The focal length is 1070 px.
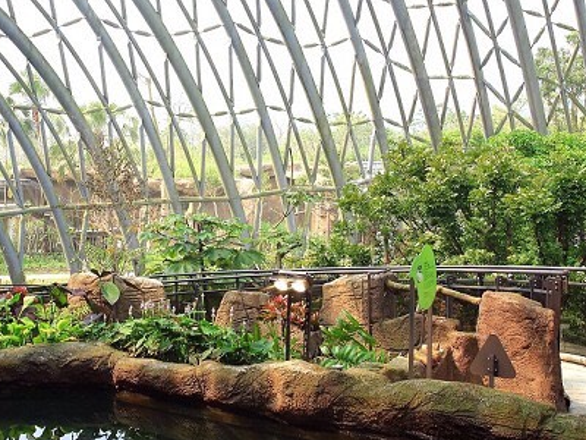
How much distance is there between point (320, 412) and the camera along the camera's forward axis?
391 inches

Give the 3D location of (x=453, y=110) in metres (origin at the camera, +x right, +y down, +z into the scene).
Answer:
(4.00, -2.78, 28.23)

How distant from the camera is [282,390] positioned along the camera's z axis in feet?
33.3

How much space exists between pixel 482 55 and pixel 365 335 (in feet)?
50.2

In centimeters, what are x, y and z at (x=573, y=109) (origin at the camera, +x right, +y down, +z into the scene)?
(663, -266, 2712)

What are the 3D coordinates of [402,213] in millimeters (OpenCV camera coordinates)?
(1721, -105, 17761)

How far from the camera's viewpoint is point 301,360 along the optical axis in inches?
445

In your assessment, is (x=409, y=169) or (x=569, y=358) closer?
(x=569, y=358)

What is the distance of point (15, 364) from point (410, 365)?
4.17 meters

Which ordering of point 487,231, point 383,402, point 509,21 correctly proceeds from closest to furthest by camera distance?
1. point 383,402
2. point 487,231
3. point 509,21

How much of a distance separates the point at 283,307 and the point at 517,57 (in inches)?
493

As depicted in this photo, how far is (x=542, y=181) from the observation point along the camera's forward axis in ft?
52.9

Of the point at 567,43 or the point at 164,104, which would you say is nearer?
the point at 567,43

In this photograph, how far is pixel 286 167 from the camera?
3059 centimetres

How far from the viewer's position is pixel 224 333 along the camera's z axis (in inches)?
454

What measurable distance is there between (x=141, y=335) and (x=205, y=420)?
5.26ft

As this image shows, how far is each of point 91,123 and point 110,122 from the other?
2380 mm

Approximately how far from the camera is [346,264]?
18046mm

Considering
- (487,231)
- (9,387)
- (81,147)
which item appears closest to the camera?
(9,387)

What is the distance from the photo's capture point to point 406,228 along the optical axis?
18.5 m

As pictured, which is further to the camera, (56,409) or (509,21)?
(509,21)

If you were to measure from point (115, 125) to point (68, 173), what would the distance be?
5.46 metres

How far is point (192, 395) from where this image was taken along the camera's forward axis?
10.9 m
